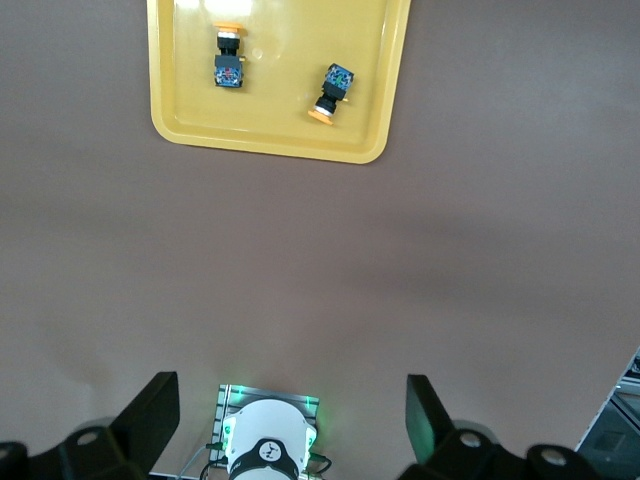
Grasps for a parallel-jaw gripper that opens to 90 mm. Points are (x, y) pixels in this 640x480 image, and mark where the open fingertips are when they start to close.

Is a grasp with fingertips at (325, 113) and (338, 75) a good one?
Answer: No

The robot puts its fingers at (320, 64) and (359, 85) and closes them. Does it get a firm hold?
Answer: Yes

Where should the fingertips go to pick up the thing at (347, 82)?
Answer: [[314, 86], [348, 102]]

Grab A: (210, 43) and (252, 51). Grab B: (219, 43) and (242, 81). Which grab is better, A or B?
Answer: A

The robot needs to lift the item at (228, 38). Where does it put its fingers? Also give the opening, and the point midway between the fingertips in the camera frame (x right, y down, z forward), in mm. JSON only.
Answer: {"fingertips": [[211, 57], [251, 61]], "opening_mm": 56, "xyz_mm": [-126, -252, 532]}

